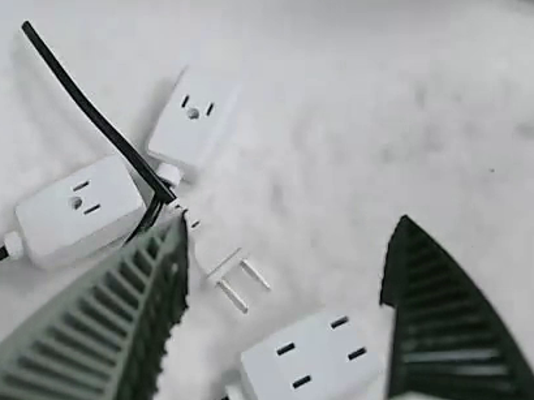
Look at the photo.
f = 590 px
(1) the plug @ 93,207, width
Solution: Approximately 3.1 cm.
(2) The plug @ 93,207, length end to end?
Solution: Around 4.9 cm, longest side.
(3) What's the distance to the plug @ 93,207 from the camera position?
Solution: Somewhere near 22.2 cm.
